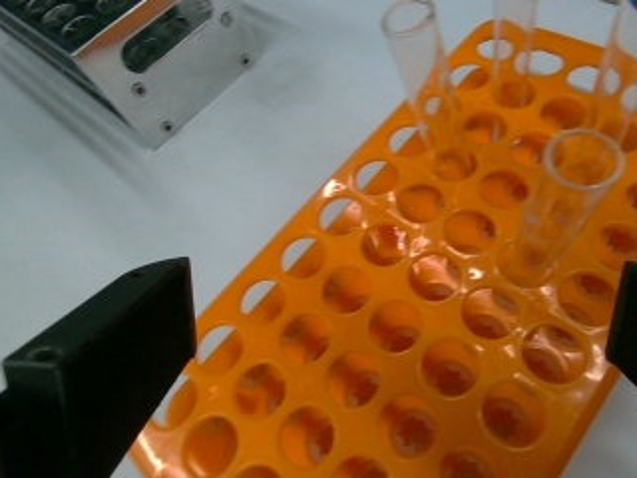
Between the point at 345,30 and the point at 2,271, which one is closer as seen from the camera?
the point at 2,271

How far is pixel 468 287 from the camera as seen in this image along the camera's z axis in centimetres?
14.4

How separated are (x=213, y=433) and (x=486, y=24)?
0.21m

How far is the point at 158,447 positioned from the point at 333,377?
61 millimetres

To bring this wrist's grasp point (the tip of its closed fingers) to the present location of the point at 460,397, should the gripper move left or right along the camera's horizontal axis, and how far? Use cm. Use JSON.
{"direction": "right", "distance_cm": 2.5}

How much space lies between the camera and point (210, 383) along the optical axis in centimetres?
15.2

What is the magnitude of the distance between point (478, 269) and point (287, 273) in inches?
2.77

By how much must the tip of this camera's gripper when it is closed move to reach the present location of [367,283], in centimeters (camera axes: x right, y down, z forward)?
(-0.1, 1.0, 4.5)

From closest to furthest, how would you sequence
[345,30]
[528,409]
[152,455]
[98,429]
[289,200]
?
[98,429] < [528,409] < [152,455] < [289,200] < [345,30]

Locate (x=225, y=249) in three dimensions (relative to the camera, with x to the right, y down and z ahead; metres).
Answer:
(-0.049, 0.006, 0.237)

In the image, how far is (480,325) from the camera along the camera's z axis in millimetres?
140

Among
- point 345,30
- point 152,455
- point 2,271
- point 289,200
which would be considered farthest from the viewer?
point 345,30

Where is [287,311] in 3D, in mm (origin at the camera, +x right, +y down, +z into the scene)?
(-11, 26, 157)

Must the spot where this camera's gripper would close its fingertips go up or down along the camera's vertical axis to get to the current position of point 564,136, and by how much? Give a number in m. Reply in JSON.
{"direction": "up", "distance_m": 0.028}

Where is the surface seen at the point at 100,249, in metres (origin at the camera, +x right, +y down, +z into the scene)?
(-0.125, 0.006, 0.261)

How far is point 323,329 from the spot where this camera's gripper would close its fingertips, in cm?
5.1

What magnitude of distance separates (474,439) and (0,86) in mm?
435

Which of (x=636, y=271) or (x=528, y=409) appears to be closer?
(x=636, y=271)

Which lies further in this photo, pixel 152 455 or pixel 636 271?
pixel 152 455

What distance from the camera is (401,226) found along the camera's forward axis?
0.531ft

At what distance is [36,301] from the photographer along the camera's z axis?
255 mm

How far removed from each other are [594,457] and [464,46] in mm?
182

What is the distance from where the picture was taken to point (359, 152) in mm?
184

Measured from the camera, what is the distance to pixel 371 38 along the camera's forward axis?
29.1 cm

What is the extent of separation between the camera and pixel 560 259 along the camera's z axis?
128 mm

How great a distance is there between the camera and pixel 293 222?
0.18 m

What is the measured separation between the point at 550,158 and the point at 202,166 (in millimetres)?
224
